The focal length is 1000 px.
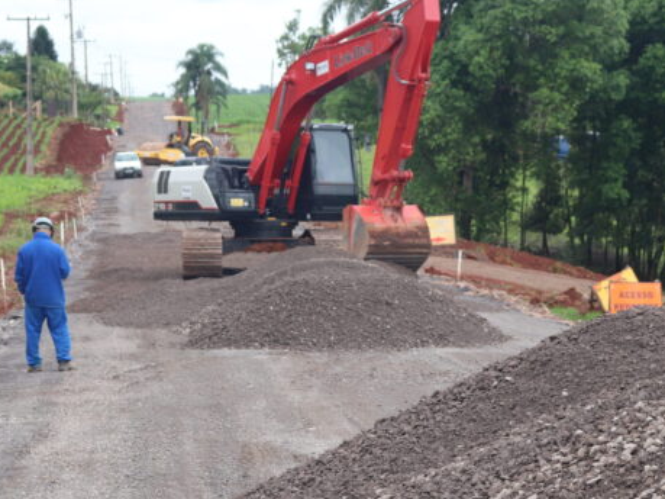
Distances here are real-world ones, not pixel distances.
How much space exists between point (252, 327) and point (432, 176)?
94.4ft

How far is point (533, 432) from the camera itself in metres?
7.05

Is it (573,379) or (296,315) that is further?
(296,315)

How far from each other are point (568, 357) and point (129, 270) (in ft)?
60.7

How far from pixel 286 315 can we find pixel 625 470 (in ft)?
34.0

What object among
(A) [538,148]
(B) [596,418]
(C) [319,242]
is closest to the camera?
(B) [596,418]

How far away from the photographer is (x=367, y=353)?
14.8m

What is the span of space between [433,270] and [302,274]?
36.4 ft

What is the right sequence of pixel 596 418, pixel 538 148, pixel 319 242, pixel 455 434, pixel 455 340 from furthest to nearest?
pixel 538 148
pixel 319 242
pixel 455 340
pixel 455 434
pixel 596 418

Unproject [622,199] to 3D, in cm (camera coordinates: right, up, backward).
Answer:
(1205, 207, -4190)

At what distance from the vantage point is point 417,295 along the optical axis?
16825 millimetres

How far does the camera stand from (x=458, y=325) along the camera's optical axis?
16284 millimetres

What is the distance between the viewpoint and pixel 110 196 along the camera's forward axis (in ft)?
170

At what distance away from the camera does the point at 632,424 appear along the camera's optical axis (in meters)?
6.35

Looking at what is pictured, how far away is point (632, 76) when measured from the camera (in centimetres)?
4114

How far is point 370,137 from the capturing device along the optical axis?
45.9 meters

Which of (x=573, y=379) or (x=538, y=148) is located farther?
(x=538, y=148)

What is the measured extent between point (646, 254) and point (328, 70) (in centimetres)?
3026

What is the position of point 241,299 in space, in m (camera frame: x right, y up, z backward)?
(-1.58, -0.87, -17.34)

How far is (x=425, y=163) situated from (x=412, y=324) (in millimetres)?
27895

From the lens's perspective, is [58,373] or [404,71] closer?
[58,373]

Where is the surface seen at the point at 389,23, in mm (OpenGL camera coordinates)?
(1019, 4062, -18234)

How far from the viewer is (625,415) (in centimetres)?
656
